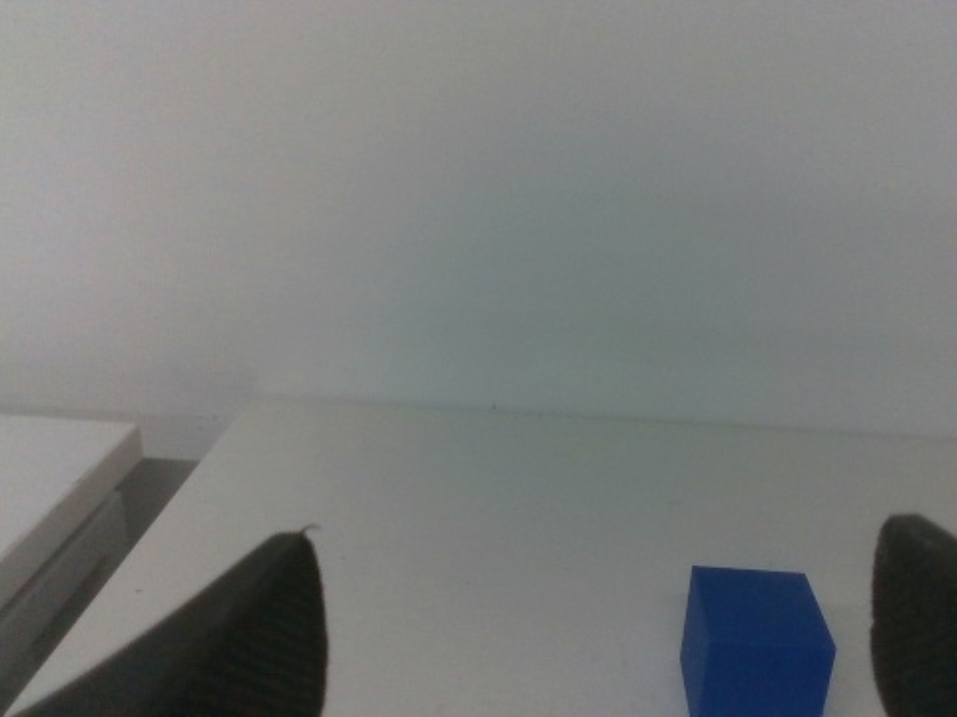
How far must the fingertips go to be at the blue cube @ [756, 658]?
About 25.6 cm

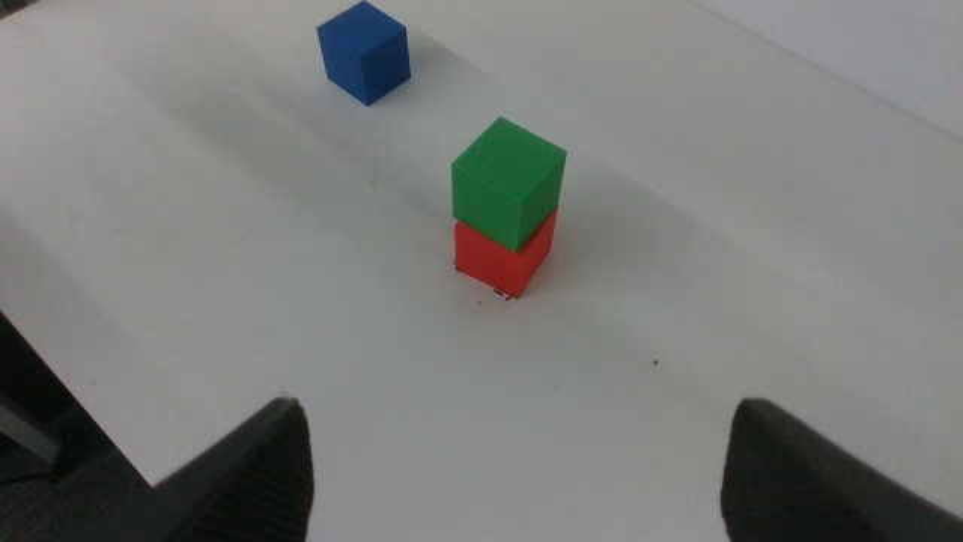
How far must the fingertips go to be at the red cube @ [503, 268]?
About 32.9 cm

